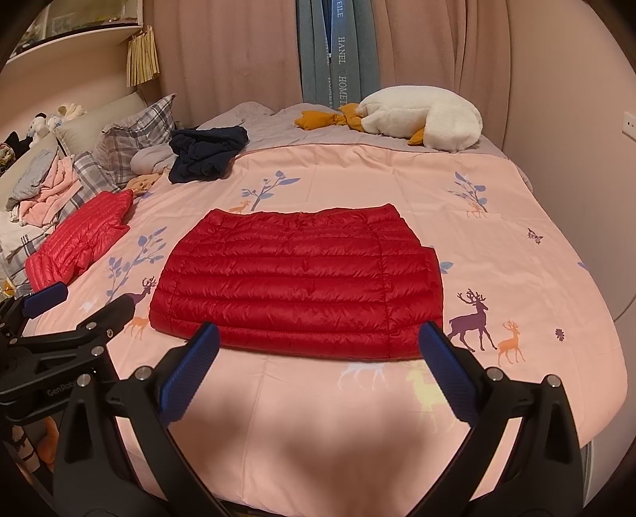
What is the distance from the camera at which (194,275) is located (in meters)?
0.33

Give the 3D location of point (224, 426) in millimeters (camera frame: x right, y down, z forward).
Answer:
(-113, 210, 225)

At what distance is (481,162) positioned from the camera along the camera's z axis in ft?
2.17

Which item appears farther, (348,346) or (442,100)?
(442,100)

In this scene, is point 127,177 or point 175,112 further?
point 175,112

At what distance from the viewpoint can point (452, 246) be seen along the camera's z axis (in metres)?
0.44

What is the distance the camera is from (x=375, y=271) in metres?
0.32

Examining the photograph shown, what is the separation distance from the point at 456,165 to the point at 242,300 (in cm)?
76.1

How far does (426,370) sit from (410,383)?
28 mm

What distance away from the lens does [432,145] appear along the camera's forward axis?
725mm

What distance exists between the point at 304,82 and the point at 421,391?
4.975 ft

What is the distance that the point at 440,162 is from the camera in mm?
694

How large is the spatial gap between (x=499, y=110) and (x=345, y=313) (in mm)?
1632

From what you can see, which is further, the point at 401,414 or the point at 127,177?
the point at 127,177

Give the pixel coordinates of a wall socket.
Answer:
(627, 123)

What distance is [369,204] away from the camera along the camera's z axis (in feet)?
1.88

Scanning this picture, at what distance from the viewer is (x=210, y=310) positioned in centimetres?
29.8

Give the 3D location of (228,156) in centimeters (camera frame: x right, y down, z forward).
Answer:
(-31.0, -33.5, 76.4)
